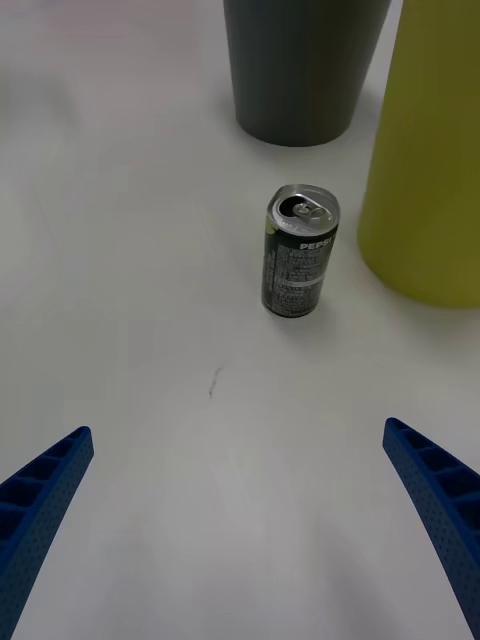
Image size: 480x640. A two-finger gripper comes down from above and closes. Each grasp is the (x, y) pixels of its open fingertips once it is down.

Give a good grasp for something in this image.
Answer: [[264, 203], [335, 277]]

